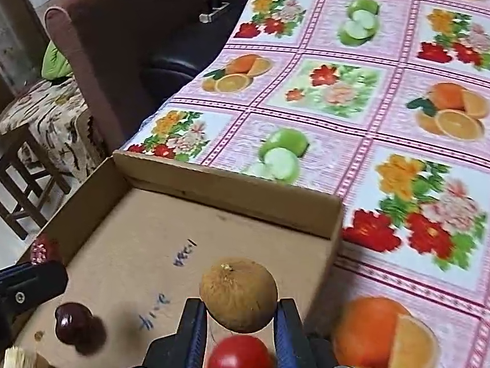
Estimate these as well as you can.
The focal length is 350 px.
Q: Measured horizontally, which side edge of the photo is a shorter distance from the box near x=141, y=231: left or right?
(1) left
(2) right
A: (1)
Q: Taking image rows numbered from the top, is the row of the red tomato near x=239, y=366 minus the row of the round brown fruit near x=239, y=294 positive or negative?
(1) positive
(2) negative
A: (1)
